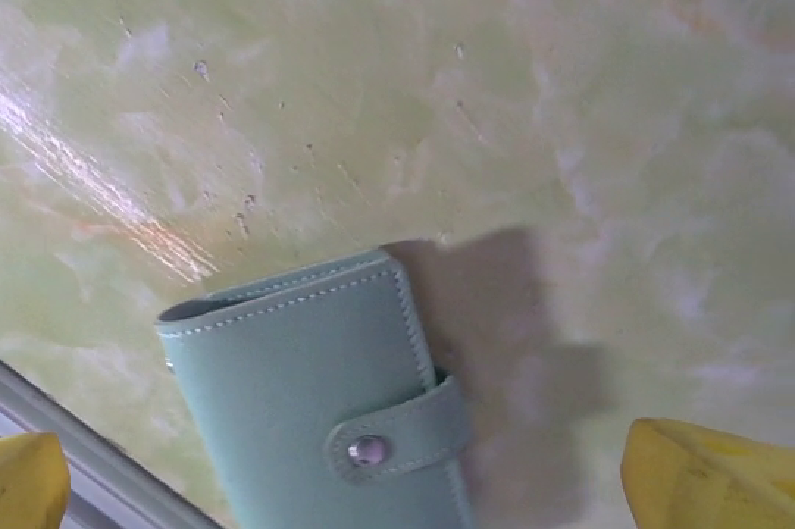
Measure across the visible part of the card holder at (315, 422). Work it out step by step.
Real size ~ 7.8 cm
Edge pixels: (214, 469), (455, 379)
Size in the image = sqrt((455 - 214)**2 + (469 - 379)**2) = 257 px
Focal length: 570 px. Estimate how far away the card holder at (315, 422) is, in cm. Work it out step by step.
Distance = focal length * real size / size in the image = 570 * 7.8 / 257 = 17.3 cm
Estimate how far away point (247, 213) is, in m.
0.18
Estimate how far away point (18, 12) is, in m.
0.16
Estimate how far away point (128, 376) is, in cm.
19.0
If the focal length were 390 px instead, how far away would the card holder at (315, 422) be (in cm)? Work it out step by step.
Distance = focal length * real size / size in the image = 390 * 7.8 / 257 = 11.8 cm
